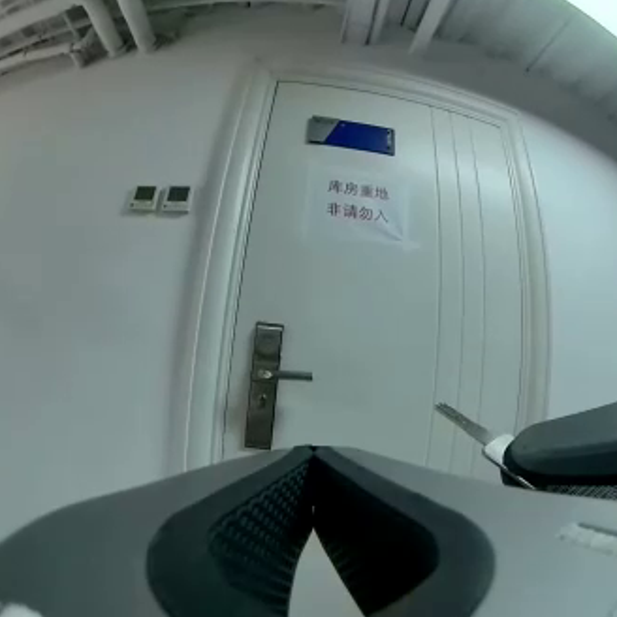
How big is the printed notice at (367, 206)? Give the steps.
Actual size ≈ 29.9 cm
Edge pixels: (306, 201), (406, 210)
Apparent size = √((406 - 306)² + (210 - 201)²) = 100 px
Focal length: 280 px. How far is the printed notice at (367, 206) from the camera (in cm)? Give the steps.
Distance = focal length · actual size / apparent size = 280 · 29.9 / 100 = 83.7 cm
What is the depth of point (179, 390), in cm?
67.9
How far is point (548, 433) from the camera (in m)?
0.102
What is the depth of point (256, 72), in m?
0.840
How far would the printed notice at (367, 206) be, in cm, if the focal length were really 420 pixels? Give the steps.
Distance = focal length · actual size / apparent size = 420 · 29.9 / 100 = 125.6 cm
